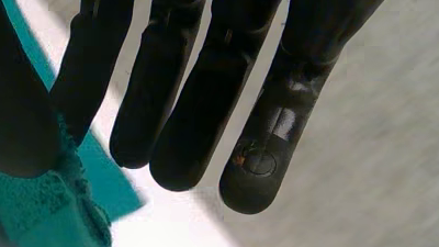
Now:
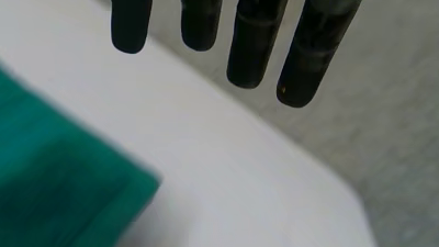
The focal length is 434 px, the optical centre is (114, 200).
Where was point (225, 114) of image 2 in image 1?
[211, 246]
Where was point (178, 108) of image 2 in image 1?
[175, 238]
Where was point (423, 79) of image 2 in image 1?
out of view
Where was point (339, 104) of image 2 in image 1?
out of view
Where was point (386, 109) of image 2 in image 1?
out of view
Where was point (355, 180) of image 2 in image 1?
out of view
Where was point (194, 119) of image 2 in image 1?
out of view
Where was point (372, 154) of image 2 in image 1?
out of view
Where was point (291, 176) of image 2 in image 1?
out of view
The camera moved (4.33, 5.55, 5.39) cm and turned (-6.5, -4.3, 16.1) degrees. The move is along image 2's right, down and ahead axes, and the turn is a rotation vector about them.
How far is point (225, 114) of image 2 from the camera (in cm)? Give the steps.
In image 1: (211, 246)
Lens distortion: small
Without the rotation = (211, 246) rotated by (6.5, 4.3, -16.1) degrees = (247, 164)
Shift in y = 164 − 114 = 50 px
Pixels from centre = 164 − 200 = -36 px
Depth = (focal length × move down − pixels from centre × move ahead) / shift = (434 × 5.55 − (-36) × 5.39) / 50 = (2408.7 − (-194.04)) / 50 = 2602.74 / 50 = 52.1 cm
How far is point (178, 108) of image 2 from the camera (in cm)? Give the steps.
In image 1: (175, 238)
Lens distortion: small
Without the rotation = (175, 238) rotated by (6.5, 4.3, -16.1) degrees = (210, 166)
Shift in y = 166 − 108 = 58 px
Pixels from centre = 166 − 200 = -34 px
Depth = (focal length × move down − pixels from centre × move ahead) / shift = (434 × 5.55 − (-34) × 5.39) / 58 = (2408.7 − (-183.26)) / 58 = 2591.96 / 58 = 44.7 cm
